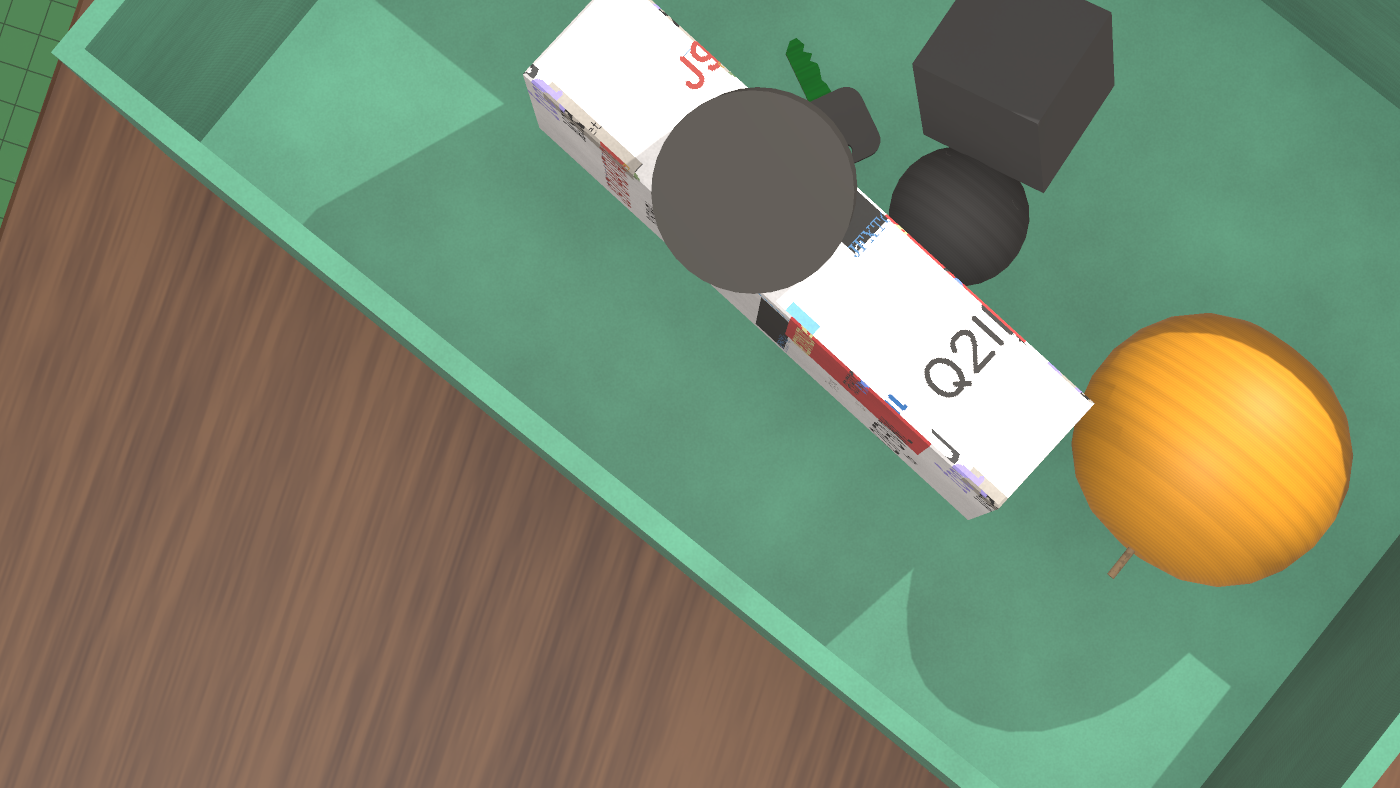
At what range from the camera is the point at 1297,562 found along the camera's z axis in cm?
92.4

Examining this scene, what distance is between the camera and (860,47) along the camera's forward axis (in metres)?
0.936

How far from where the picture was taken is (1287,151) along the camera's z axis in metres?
0.934

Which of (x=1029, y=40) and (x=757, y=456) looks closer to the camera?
(x=1029, y=40)

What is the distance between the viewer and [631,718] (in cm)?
92.3

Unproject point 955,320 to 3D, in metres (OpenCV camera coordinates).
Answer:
(0.072, -0.021, 0.836)

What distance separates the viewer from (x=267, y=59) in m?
0.934

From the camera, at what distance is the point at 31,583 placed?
0.926m

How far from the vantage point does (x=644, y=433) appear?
3.041 feet

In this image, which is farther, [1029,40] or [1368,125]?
[1368,125]

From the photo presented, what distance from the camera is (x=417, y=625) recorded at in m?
0.925

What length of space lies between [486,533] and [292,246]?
0.614 feet

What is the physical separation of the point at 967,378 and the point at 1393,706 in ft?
0.493

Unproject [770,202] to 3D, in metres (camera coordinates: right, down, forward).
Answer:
(0.019, -0.052, 0.810)

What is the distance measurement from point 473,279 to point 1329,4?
0.274m

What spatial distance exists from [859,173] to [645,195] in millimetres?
99
